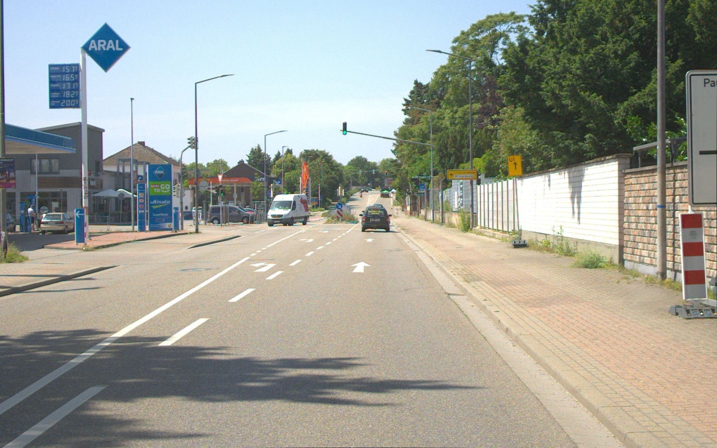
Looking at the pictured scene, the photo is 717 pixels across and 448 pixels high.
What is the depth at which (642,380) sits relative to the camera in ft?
34.6

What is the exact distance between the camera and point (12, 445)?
8.03 m

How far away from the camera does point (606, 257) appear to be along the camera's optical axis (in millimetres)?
26315

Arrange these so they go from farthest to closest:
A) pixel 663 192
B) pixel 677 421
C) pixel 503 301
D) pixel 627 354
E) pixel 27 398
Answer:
pixel 663 192
pixel 503 301
pixel 627 354
pixel 27 398
pixel 677 421

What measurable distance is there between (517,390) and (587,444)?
7.59 ft

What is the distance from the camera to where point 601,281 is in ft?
74.9

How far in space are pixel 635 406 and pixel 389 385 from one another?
228 cm

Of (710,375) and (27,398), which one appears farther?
(710,375)

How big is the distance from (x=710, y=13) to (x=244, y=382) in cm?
2016

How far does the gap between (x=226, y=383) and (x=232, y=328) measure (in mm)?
4704

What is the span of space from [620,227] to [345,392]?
17.5 metres

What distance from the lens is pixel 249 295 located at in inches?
833

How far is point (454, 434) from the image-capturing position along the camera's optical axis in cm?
842

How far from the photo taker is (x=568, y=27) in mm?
30862

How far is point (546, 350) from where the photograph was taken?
12990 millimetres

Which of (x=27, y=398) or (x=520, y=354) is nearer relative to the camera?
(x=27, y=398)

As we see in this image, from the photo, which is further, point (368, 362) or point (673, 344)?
point (673, 344)

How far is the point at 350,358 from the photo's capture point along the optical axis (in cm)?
1252

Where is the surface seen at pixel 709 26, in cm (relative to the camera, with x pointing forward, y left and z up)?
(2805, -775, 421)

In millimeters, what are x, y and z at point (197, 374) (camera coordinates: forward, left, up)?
(11277, 1394, -1356)

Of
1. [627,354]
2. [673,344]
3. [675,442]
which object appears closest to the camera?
[675,442]

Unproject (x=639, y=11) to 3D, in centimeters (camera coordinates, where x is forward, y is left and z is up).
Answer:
(2919, -646, 470)

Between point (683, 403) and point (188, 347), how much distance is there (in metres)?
5.89
